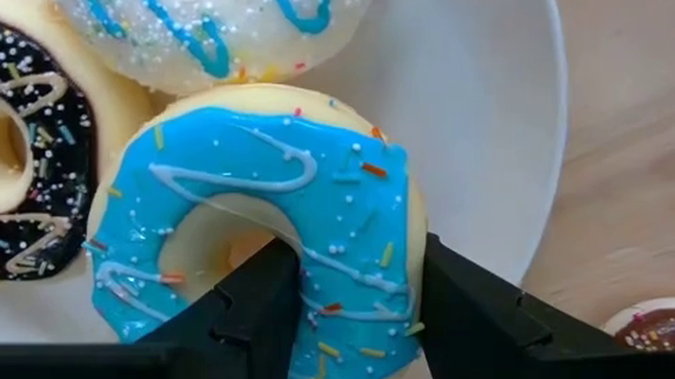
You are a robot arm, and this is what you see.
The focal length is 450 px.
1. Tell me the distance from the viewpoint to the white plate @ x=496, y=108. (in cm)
about 12.2 cm
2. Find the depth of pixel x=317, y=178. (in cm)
about 8.4 cm
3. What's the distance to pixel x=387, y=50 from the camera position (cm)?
about 12.2 cm
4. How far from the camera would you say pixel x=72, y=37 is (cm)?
about 10.2 cm
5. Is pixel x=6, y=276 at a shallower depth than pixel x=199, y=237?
no
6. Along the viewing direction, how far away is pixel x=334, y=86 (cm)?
about 12.7 cm
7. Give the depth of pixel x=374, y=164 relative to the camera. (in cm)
about 8.3 cm
